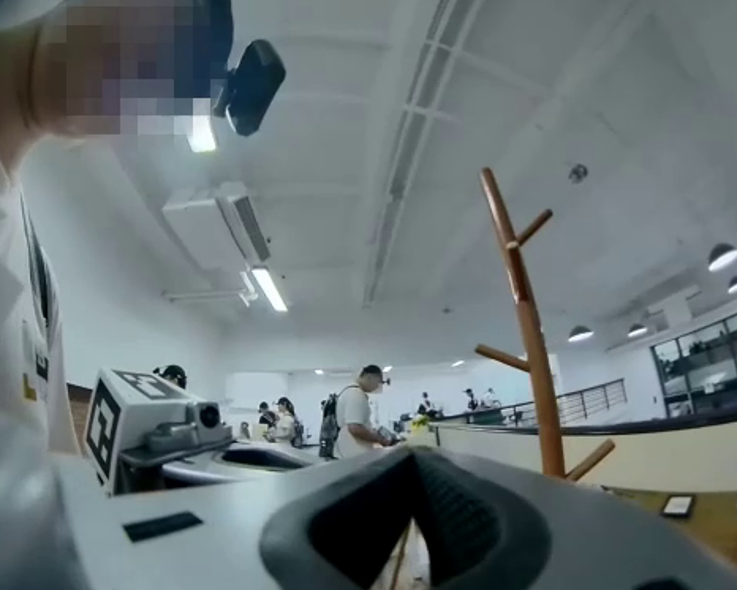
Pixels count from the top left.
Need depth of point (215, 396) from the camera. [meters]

3.928 m

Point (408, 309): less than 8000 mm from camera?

yep

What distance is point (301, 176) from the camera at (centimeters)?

241.8 cm

